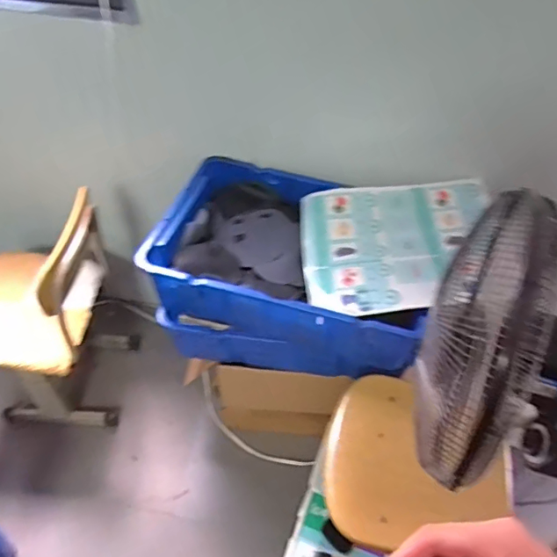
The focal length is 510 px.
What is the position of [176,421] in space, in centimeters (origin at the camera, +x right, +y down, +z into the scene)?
(-33.6, 46.9, 166.5)

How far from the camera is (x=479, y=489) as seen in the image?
94.4cm

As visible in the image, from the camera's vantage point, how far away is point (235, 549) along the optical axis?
1500 mm

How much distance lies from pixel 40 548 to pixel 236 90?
1.444m

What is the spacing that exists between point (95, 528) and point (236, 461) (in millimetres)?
451

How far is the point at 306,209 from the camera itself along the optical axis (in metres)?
1.300

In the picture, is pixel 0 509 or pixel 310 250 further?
pixel 0 509

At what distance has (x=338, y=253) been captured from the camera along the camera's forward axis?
47.58 inches

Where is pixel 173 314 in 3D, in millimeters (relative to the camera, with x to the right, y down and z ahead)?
(-257, 89, 1243)

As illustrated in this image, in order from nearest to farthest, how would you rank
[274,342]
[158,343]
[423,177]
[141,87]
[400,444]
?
[400,444] < [274,342] < [141,87] < [423,177] < [158,343]

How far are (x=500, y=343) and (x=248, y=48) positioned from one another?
4.033 ft

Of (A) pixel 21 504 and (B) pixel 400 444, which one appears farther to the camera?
(A) pixel 21 504

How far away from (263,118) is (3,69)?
28.92 inches

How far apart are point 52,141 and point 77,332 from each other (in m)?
0.591

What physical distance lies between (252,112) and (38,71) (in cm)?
60.5

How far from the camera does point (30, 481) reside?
5.160ft

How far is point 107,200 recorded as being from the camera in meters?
1.588

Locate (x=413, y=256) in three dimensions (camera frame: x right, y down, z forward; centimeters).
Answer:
(31.4, -5.0, 118.2)

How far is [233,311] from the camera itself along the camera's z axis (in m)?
1.158

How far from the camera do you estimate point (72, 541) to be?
146.2 cm

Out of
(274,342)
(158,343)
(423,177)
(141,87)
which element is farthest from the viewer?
(158,343)

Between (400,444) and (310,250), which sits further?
(310,250)

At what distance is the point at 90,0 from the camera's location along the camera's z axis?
1.118 m
